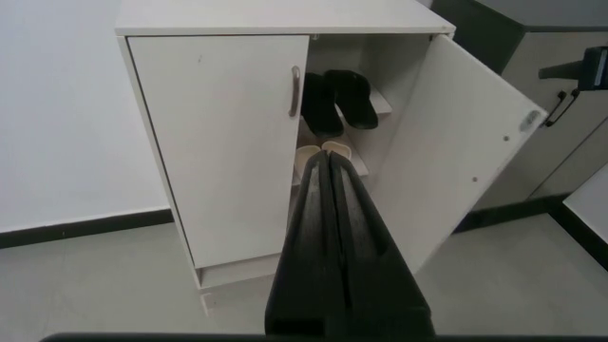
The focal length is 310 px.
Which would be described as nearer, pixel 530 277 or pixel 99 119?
pixel 99 119

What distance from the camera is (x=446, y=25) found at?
1.900 ft

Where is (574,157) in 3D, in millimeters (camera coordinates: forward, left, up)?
(1135, -1005, 58)

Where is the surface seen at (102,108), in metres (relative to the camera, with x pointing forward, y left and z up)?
(0.827, 0.534, 0.172)

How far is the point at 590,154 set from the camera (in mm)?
1159

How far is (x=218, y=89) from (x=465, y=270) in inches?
46.06

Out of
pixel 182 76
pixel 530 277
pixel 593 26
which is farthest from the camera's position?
pixel 530 277

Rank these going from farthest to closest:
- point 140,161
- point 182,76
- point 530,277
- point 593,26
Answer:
point 530,277 > point 140,161 > point 593,26 > point 182,76

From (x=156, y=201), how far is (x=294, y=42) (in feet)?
2.835

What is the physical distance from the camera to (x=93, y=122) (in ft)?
2.777

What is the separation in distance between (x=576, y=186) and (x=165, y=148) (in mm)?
1646

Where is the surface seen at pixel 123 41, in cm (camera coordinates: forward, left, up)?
(41.7, 24.1, 17.7)

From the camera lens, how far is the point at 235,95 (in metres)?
0.540

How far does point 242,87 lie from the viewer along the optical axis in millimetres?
535

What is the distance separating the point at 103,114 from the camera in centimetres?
83.8

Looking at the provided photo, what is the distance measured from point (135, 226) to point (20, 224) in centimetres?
34.3

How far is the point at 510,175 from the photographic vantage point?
108.1 cm

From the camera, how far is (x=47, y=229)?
1.061 meters

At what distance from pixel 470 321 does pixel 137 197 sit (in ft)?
4.105

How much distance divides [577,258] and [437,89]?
4.087 feet

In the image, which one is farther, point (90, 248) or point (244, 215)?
point (90, 248)

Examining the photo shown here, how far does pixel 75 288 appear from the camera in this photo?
1.010 m

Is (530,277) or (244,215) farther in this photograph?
(530,277)
